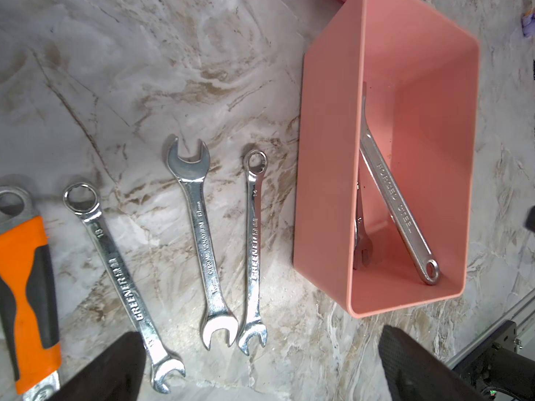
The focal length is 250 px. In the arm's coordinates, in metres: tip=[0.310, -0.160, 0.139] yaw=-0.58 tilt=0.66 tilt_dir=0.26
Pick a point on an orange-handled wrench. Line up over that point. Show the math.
Orange-handled wrench: pixel (16, 244)
Going straight down, the gripper lands at: (194, 267)
Error right in the image ≈ -0.109 m
Error up in the image ≈ 0.027 m
Image right, in the arm's axes = (cos(yaw), sin(yaw)) = (cos(-0.58), sin(-0.58)) = (0.836, -0.548)
Image up, in the arm's axes = (-sin(yaw), cos(yaw)) = (0.548, 0.836)
Move = error right × image right + error up × image up = -0.109 × (0.836, -0.548) + 0.027 × (0.548, 0.836) = (-0.076, 0.082) m
Goal = tip + move = (0.310, -0.160) + (-0.076, 0.082) = (0.234, -0.078) m
Distance to move = √((-0.076)² + 0.082²) = 0.112 m
Lined up to begin with (within 0.02 m)? 0.112 ≥ 0.02, so no
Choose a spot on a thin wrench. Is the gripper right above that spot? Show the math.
Thin wrench: pixel (253, 327)
Going straight down, the gripper lands at: (194, 267)
Error right in the image ≈ 0.054 m
Error up in the image ≈ -0.058 m
Image right, in the arm's axes = (cos(yaw), sin(yaw)) = (cos(-0.58), sin(-0.58)) = (0.836, -0.548)
Image up, in the arm's axes = (-sin(yaw), cos(yaw)) = (0.548, 0.836)
Move = error right × image right + error up × image up = 0.054 × (0.836, -0.548) + (-0.058) × (0.548, 0.836) = (0.013, -0.078) m
Goal = tip + move = (0.310, -0.160) + (0.013, -0.078) = (0.323, -0.238) m
Distance to move = √(0.013² + (-0.078)²) = 0.079 m
Lined up (within 0.02 m)? 0.079 ≥ 0.02, so no
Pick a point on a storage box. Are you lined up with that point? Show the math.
Storage box: pixel (389, 44)
Going straight down, the gripper lands at: (194, 267)
Error right in the image ≈ 0.168 m
Error up in the image ≈ 0.190 m
Image right, in the arm's axes = (cos(yaw), sin(yaw)) = (cos(-0.58), sin(-0.58)) = (0.836, -0.548)
Image up, in the arm's axes = (-sin(yaw), cos(yaw)) = (0.548, 0.836)
Move = error right × image right + error up × image up = 0.168 × (0.836, -0.548) + 0.190 × (0.548, 0.836) = (0.245, 0.067) m
Goal = tip + move = (0.310, -0.160) + (0.245, 0.067) = (0.555, -0.093) m
Distance to move = √(0.245² + 0.067²) = 0.254 m
Lined up (within 0.02 m)? 0.254 ≥ 0.02, so no
